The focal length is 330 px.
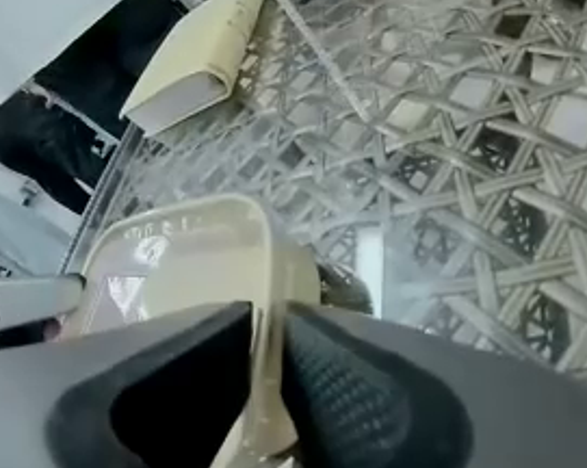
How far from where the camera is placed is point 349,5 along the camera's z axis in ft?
0.849

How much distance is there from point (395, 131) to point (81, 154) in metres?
1.510

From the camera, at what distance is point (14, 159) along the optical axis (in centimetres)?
110.7

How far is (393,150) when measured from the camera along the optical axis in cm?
17.8

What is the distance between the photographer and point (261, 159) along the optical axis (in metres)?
0.242

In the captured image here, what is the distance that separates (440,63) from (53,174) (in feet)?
5.136

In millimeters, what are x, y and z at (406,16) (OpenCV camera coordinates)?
(93, -165, 210)

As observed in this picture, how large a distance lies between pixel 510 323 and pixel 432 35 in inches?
7.31

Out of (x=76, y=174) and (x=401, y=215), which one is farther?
(x=76, y=174)

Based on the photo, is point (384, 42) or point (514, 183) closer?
point (514, 183)

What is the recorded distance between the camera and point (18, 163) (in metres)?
1.128

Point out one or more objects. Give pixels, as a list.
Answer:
- container (178, 245)

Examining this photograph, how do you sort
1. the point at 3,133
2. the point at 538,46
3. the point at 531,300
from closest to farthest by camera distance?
the point at 531,300
the point at 538,46
the point at 3,133

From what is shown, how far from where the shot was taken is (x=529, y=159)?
0.427 ft

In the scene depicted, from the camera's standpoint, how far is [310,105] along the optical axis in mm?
233

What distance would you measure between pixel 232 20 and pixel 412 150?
10.61 inches

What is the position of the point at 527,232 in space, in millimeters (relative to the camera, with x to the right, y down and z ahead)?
(97, 4, 123)

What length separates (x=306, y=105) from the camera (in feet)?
0.777
